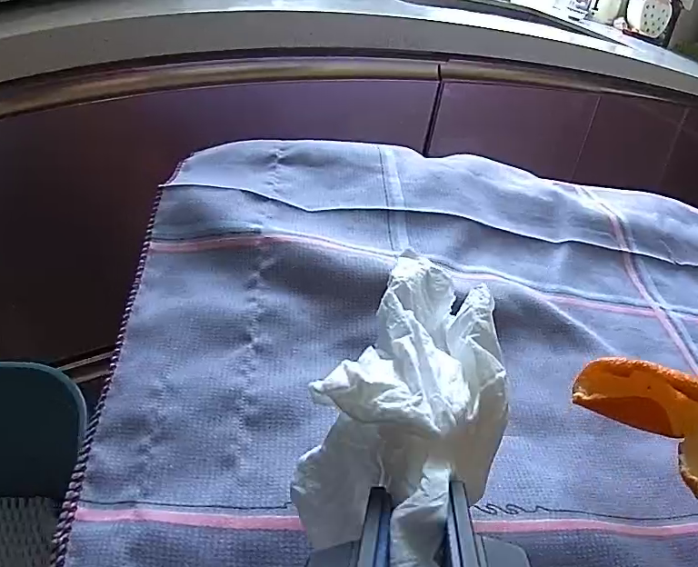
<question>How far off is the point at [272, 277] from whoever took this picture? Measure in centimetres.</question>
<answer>26.2</answer>
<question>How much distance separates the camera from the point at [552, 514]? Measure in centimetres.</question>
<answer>17.6</answer>
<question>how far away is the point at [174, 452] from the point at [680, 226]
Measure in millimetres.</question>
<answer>405</answer>
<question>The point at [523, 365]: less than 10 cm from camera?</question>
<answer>No.</answer>
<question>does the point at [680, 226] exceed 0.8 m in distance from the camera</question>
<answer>No.</answer>
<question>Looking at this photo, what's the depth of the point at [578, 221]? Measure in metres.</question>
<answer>0.362</answer>
